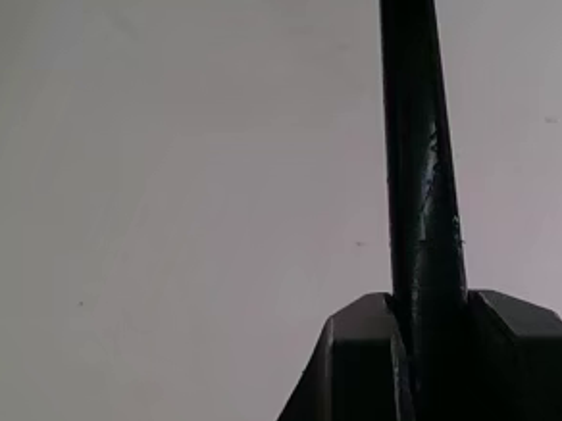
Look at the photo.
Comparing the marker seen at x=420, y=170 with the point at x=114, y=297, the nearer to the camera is the marker seen at x=420, y=170.
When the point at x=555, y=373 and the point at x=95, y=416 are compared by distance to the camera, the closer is the point at x=555, y=373.
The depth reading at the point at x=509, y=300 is 0.087 meters.
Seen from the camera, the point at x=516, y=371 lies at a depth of 0.070 meters.
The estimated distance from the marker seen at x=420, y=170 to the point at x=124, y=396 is 0.095 meters.
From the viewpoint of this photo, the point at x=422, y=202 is 0.098 meters away.
